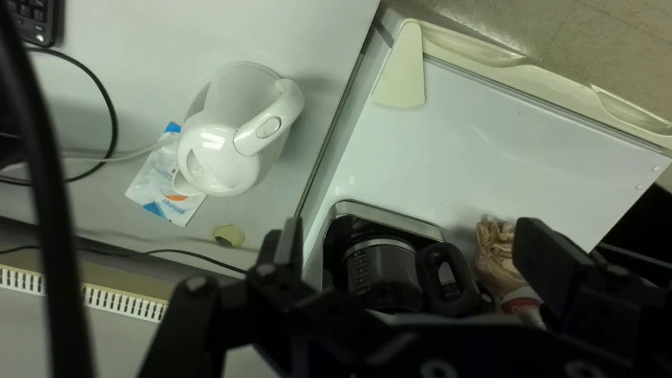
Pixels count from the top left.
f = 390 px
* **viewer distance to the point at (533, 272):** 14.7 centimeters
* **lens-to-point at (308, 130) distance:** 74.1 centimeters
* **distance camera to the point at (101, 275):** 70.5 centimeters
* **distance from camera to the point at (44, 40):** 64.0 centimeters
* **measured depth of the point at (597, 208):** 64.8 centimeters
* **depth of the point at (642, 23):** 132.9 centimeters
